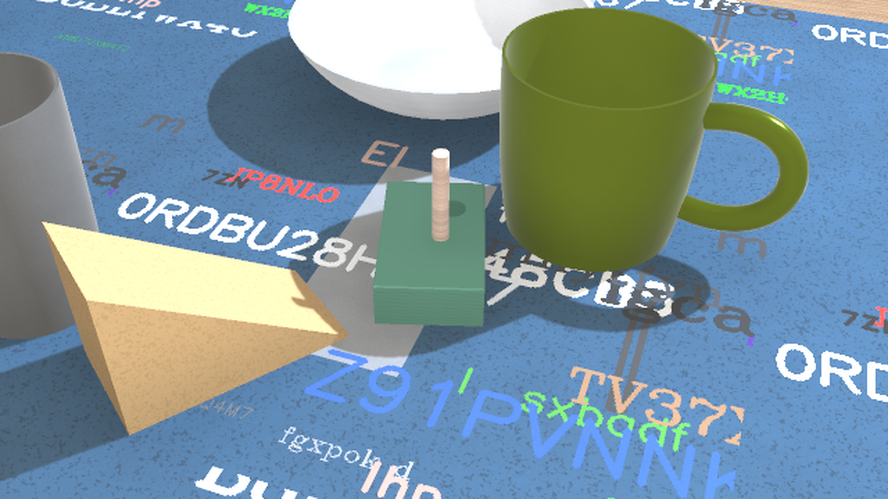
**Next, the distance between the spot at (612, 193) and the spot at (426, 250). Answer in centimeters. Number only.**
6.9

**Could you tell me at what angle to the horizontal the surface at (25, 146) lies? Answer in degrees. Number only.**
90

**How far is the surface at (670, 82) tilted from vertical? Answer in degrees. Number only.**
1

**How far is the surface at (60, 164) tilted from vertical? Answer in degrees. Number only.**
1

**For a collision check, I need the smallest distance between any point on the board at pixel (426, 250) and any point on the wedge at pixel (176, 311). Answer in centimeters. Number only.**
1.0

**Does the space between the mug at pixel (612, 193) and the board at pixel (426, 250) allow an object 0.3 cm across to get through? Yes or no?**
Yes.

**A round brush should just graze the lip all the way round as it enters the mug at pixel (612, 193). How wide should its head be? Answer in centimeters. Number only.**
7.4

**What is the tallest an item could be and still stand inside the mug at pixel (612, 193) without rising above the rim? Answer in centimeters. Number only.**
6.6

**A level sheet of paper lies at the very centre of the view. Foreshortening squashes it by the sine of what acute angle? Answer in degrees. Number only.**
40

